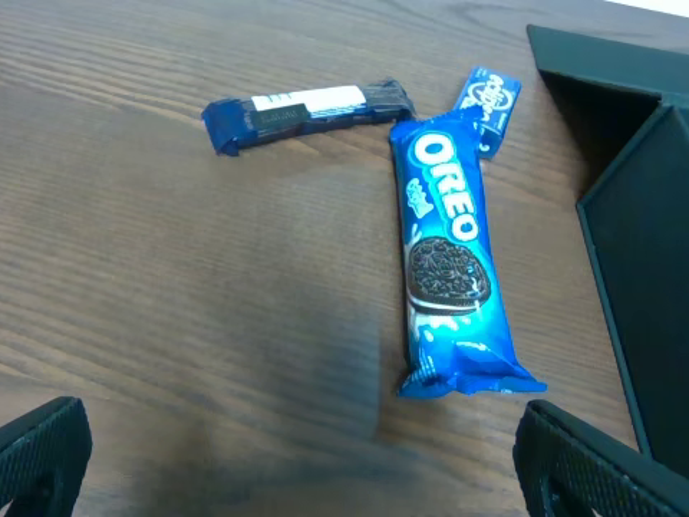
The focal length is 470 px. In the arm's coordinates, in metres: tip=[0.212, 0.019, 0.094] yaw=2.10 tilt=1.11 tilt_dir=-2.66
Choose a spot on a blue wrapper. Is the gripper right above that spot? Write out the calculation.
Blue wrapper: pixel (460, 338)
Spot straight below the gripper: (265, 510)
Offset right in the picture ≈ 0.074 m
Offset up in the picture ≈ 0.060 m
Picture right, in the arm's axes = (cos(yaw), sin(yaw)) = (cos(2.10), sin(2.10)) = (-0.505, 0.863)
Picture up, in the arm's axes = (-sin(yaw), cos(yaw)) = (-0.863, -0.505)
Move = offset right × picture right + offset up × picture up = 0.074 × (-0.505, 0.863) + 0.060 × (-0.863, -0.505) = (-0.089, 0.034) m
Target = tip + move = (0.212, 0.019) + (-0.089, 0.034) = (0.123, 0.053) m
Distance to move = √((-0.089)² + 0.034²) = 0.095 m
Lined up (within 0.02 m)? 0.095 ≥ 0.02, so no
